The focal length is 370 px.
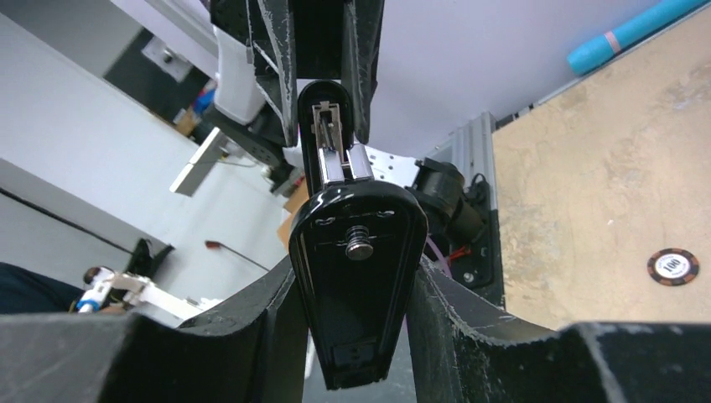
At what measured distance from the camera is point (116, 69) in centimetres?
102.7

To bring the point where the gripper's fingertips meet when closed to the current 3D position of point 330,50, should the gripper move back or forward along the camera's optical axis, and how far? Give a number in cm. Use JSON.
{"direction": "forward", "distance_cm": 3.3}

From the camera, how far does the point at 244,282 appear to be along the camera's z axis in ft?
8.506

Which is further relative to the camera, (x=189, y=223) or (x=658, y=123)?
(x=189, y=223)

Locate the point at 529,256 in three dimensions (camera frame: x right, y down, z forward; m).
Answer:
(0.224, 0.067, 0.487)

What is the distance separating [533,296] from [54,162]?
2726 mm

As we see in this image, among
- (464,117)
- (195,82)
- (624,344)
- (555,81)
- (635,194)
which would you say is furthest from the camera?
(195,82)

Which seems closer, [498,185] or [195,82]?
[498,185]

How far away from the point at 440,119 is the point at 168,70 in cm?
83.6

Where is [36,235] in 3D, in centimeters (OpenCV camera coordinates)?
(-196.8, 17.4, 217.3)

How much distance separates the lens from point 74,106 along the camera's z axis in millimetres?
2408

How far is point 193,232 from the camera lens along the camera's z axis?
2.527 metres

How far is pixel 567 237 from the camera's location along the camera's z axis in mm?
461

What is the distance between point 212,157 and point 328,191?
3.856 feet

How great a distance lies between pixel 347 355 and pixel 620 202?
1.439 feet

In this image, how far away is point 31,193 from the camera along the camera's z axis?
2.188 metres

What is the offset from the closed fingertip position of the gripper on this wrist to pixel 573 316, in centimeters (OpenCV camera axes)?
(23.6, 9.6, 25.3)

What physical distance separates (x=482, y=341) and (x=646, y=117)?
56.5 cm

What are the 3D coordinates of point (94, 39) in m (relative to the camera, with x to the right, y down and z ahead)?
(-2.059, -1.285, 2.763)

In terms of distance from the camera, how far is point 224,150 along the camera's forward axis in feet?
3.972

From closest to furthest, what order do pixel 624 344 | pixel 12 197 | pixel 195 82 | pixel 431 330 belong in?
pixel 624 344 → pixel 431 330 → pixel 195 82 → pixel 12 197

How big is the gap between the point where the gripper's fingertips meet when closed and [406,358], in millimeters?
445

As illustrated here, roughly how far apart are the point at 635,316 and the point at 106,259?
2.767m

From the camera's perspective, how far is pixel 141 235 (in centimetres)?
236.3

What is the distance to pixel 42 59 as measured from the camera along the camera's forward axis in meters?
2.422

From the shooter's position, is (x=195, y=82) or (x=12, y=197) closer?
(x=195, y=82)

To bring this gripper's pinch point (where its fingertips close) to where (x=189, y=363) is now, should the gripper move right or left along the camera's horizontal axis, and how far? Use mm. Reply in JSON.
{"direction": "left", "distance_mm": 20}
